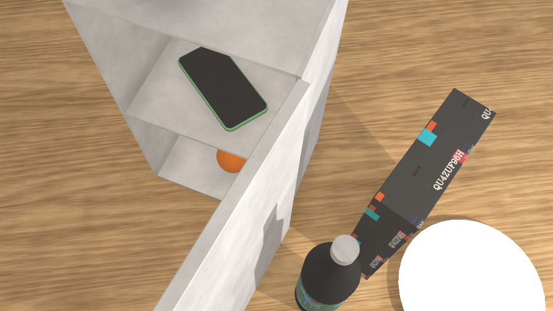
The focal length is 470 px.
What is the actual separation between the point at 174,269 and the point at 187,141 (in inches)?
9.42

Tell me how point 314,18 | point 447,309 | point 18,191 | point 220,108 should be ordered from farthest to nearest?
1. point 18,191
2. point 447,309
3. point 220,108
4. point 314,18

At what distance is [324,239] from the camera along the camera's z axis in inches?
32.35

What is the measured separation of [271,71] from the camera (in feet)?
2.286

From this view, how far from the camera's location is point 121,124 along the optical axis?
911 millimetres

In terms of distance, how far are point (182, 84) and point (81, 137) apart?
0.324m

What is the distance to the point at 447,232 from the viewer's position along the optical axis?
819 millimetres

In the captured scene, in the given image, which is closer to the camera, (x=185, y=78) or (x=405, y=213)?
(x=405, y=213)

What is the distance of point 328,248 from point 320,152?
0.332 m

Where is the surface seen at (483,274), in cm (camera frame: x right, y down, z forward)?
(35.1, 20.1, 79.8)

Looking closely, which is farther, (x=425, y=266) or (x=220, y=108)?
(x=425, y=266)

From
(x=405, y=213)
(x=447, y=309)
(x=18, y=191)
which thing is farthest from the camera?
(x=18, y=191)

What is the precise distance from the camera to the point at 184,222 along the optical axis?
0.829 metres

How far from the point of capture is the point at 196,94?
2.220ft

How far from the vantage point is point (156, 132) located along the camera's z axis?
2.590 feet

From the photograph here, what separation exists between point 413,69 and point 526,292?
1.547ft

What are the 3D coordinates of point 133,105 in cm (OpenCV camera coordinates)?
(-20.2, -7.1, 66.6)

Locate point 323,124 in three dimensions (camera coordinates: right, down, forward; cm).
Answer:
(9.1, -6.0, 92.0)

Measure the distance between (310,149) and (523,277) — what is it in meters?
0.416

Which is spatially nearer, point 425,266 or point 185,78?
point 185,78

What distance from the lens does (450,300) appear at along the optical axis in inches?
30.64

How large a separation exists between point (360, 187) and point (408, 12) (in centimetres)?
44.3

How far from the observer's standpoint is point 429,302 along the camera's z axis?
2.545 ft
